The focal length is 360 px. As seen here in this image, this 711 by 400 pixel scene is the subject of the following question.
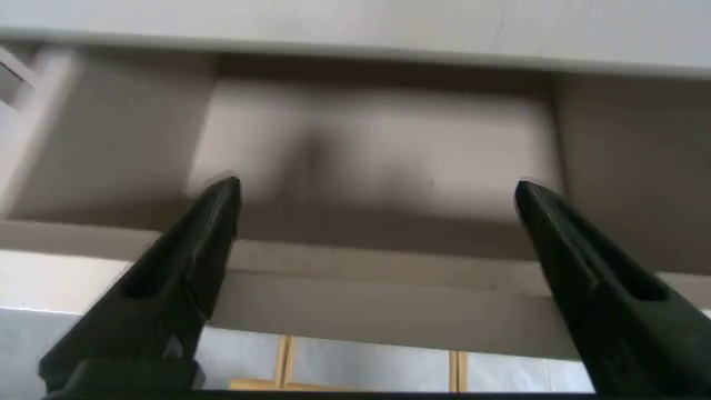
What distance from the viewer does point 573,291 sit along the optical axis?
9.6 centimetres

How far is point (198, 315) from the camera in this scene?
9.7cm

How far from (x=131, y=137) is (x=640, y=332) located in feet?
0.994

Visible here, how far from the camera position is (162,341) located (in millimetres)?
79

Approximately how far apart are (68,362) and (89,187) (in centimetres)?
19.2

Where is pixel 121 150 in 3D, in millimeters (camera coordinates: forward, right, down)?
(254, -164, -34)

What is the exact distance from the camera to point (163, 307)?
7.9 cm

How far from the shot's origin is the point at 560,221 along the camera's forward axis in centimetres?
10.4

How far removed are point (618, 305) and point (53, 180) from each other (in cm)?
25.5

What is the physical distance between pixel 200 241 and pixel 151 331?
0.098ft

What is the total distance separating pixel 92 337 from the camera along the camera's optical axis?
71 millimetres

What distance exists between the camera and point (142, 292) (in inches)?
3.38

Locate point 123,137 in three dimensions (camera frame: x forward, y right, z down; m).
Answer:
(0.258, -0.165, -0.044)

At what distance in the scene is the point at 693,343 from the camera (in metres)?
0.072

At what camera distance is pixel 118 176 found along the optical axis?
24.6 cm

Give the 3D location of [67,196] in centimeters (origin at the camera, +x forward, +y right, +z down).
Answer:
(20.3, -16.2, -0.1)
